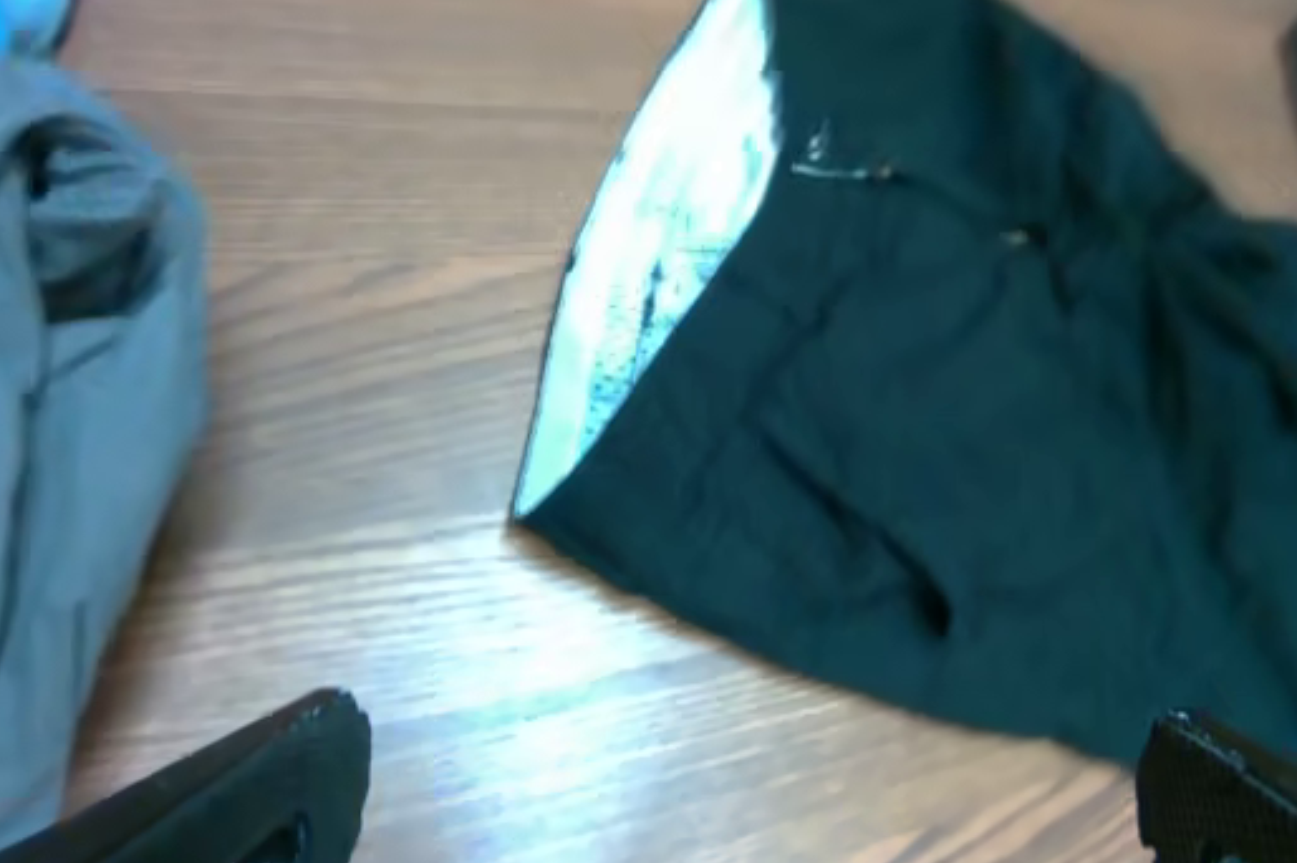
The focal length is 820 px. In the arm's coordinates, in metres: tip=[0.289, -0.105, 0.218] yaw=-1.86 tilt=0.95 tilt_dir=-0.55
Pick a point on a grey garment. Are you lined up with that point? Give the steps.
Grey garment: at (76, 215)
Spot straight below the gripper: (530, 800)
Offset right in the picture ≈ -0.137 m
Offset up in the picture ≈ 0.123 m
Picture right, in the arm's axes = (cos(yaw), sin(yaw)) = (cos(-1.86), sin(-1.86)) = (-0.285, -0.958)
Picture up, in the arm's axes = (-sin(yaw), cos(yaw)) = (0.958, -0.285)
Move = offset right * picture right + offset up * picture up = -0.137 * (-0.285, -0.958) + 0.123 * (0.958, -0.285) = (0.157, 0.096) m
New position = tip + move = (0.289, -0.105) + (0.157, 0.096) = (0.446, -0.009) m
Distance to move = sqrt(0.157^2 + 0.096^2) = 0.184 m
Lined up (within 0.02 m)? 0.184 >= 0.02, so no
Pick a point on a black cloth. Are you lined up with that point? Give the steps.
Black cloth: at (1000, 465)
Spot straight below the gripper: (530, 800)
Offset right in the picture ≈ 0.198 m
Offset up in the picture ≈ 0.152 m
Picture right, in the arm's axes = (cos(yaw), sin(yaw)) = (cos(-1.86), sin(-1.86)) = (-0.285, -0.958)
Picture up, in the arm's axes = (-sin(yaw), cos(yaw)) = (0.958, -0.285)
Move = offset right * picture right + offset up * picture up = 0.198 * (-0.285, -0.958) + 0.152 * (0.958, -0.285) = (0.089, -0.233) m
New position = tip + move = (0.289, -0.105) + (0.089, -0.233) = (0.378, -0.338) m
Distance to move = sqrt(0.089^2 + (-0.233)^2) = 0.249 m
Lined up (within 0.02 m)? 0.249 >= 0.02, so no
